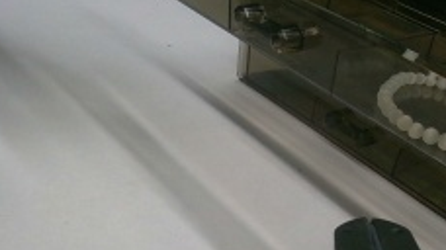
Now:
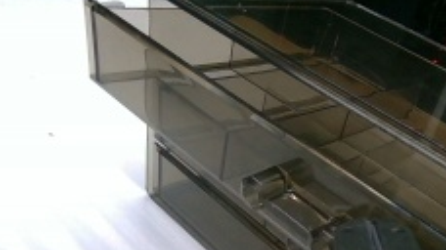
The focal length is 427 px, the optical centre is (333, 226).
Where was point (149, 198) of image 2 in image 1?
[239, 80]
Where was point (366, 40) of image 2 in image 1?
out of view
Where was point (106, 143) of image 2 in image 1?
[206, 52]
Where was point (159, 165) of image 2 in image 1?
[248, 57]
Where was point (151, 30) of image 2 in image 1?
out of view
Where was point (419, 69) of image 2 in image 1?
out of view
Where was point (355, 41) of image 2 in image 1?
out of view
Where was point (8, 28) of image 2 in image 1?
out of view
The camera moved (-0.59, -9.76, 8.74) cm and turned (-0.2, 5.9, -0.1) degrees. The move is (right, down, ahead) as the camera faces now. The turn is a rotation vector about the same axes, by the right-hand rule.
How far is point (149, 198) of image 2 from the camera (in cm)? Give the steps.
Match in image 1: (239, 80)
Lens distortion: small
With the camera's turn undone = (239, 80) rotated by (0.2, -5.9, 0.1) degrees = (192, 74)
Disparity in y = 74 - 198 = -124 px
Pixels from centre = 74 - 226 = -152 px
Depth = (focal length × move down - pixels from centre × move ahead) / disparity = (427 × (-9.76) - (-152) × 8.74) / (-124) = (-4167.52 - (-1328.48)) / (-124) = -2839.04 / (-124) = 22.9 cm
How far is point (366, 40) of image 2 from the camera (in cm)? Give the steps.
Match in image 1: out of view, so can't triangulate
Depth by eye ≈ 25.2 cm
